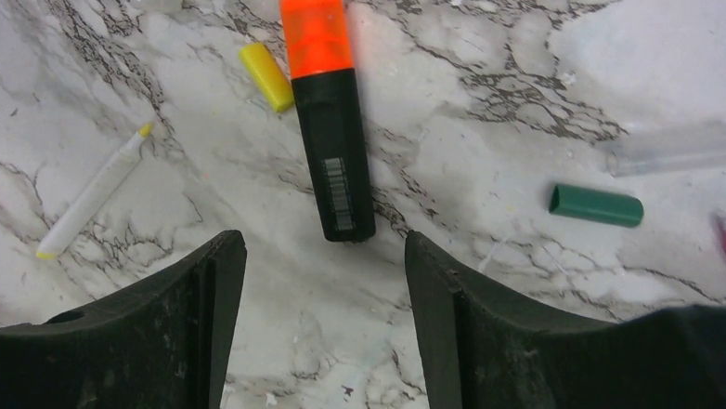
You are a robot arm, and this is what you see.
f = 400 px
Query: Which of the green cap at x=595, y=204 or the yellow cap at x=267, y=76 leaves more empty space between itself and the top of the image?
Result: The green cap
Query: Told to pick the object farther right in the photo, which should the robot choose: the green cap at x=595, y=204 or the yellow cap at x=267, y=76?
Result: The green cap
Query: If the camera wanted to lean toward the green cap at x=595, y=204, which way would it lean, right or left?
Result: Right
